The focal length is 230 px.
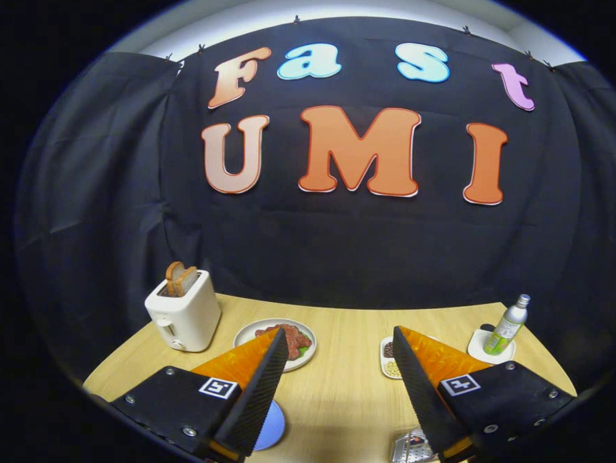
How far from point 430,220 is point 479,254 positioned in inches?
9.11

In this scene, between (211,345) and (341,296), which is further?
(341,296)

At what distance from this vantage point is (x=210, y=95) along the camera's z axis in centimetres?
73.3

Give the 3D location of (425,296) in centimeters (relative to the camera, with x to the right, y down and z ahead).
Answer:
(40.8, 26.1, 68.5)

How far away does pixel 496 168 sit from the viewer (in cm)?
50.5

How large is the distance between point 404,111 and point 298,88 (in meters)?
0.369

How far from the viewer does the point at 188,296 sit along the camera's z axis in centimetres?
44.9

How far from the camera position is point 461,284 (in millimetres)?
634

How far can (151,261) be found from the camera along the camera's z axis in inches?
33.37

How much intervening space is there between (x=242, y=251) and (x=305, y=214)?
0.323 metres

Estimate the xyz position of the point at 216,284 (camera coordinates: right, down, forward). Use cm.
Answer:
(-45.2, 28.4, 100.8)

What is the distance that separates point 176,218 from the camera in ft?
3.029

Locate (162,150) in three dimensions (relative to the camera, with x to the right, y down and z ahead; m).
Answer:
(-0.729, -0.450, 0.868)

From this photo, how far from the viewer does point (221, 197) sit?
32.93 inches

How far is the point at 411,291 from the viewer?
69.6cm

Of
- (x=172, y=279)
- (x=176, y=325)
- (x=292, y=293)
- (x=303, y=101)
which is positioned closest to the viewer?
(x=176, y=325)

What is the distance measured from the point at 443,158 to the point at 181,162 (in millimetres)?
1021

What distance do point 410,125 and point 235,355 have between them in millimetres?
721

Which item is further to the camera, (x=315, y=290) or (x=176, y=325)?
(x=315, y=290)

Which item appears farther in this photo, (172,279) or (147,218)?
(147,218)

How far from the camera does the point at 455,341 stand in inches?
16.75

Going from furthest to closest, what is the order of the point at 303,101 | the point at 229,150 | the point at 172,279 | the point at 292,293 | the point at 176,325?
the point at 292,293 → the point at 229,150 → the point at 303,101 → the point at 172,279 → the point at 176,325

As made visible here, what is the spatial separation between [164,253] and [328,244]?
2.493 ft
